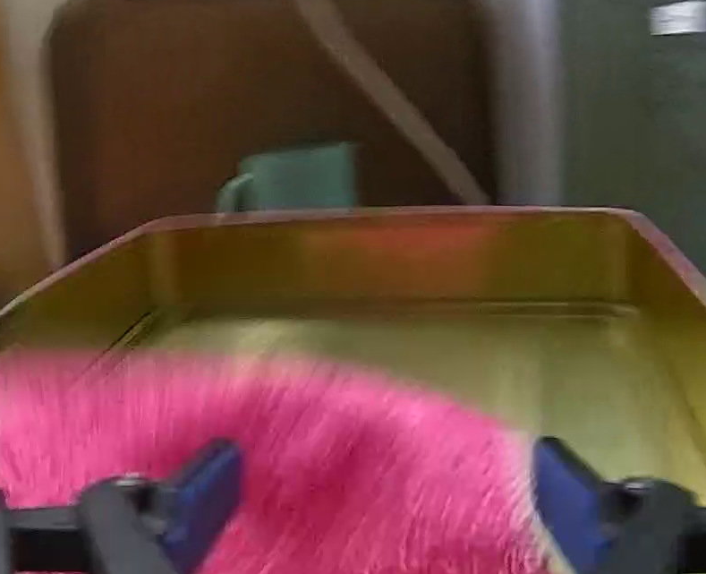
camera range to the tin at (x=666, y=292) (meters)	0.289
